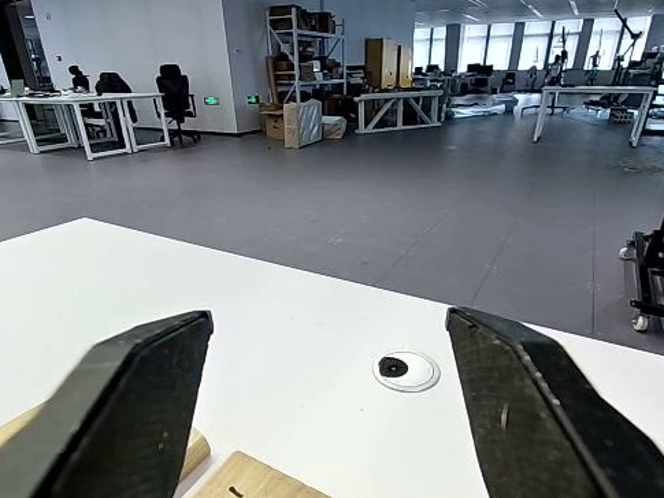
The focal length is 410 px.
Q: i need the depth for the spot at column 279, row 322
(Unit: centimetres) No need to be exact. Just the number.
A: 44
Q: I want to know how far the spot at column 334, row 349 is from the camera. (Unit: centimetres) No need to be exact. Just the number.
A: 39
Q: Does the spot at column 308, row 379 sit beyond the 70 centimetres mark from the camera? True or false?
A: false
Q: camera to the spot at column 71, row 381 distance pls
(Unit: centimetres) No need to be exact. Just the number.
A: 6
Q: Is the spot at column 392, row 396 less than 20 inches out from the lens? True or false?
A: true
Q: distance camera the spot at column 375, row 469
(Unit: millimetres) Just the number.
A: 261
